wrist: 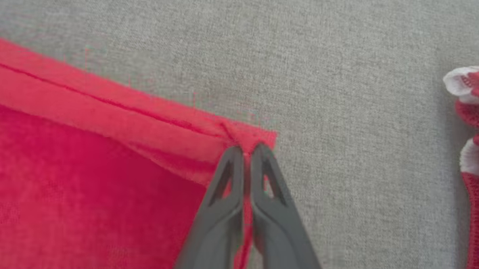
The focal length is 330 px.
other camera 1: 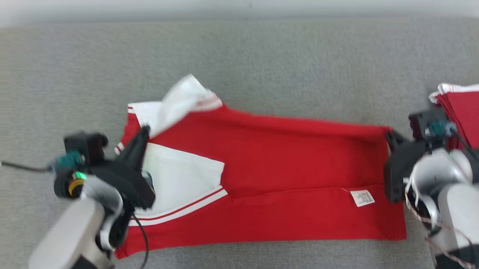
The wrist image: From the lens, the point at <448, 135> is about 171mm away.
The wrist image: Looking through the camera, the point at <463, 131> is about 174mm away.
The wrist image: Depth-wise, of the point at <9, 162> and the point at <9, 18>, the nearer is the point at <9, 162>.
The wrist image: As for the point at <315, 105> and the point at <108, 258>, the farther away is the point at <315, 105>.
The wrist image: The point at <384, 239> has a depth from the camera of 146mm.
